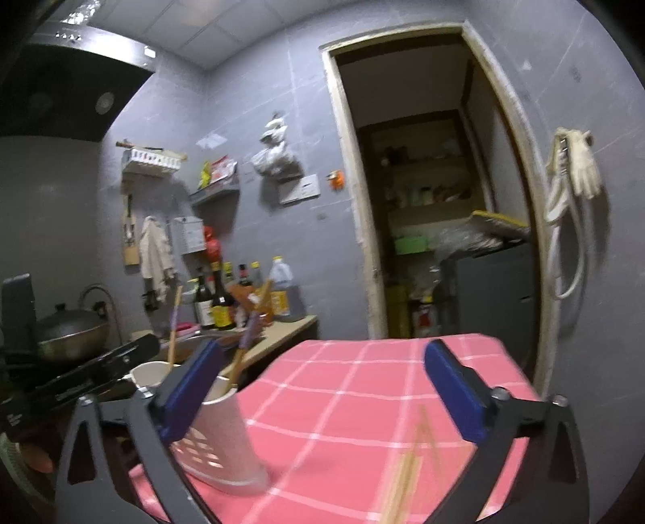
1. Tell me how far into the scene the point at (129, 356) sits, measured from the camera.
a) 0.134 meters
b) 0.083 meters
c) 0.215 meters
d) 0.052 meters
a) 0.134 meters
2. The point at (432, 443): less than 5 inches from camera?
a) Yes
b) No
b) No
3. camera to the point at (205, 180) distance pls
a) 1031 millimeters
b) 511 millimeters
a) 1031 millimeters
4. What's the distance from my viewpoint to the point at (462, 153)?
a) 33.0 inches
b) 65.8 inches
b) 65.8 inches
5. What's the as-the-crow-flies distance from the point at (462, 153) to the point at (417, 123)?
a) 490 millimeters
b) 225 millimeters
a) 490 millimeters
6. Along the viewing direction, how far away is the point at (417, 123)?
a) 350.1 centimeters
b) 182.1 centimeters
b) 182.1 centimeters
